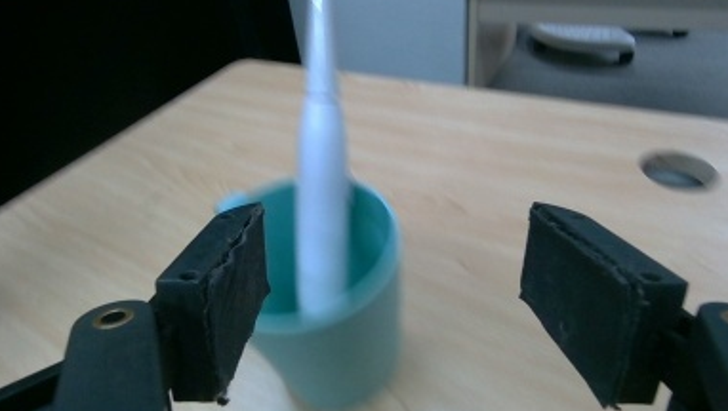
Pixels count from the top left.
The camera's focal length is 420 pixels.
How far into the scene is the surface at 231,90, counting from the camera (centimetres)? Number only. 54.9
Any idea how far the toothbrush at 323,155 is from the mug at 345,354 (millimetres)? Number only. 84
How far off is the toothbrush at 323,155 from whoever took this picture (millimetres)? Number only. 169
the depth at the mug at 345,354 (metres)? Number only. 0.175
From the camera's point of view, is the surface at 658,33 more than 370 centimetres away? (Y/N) N
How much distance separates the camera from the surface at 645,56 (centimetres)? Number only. 163.2
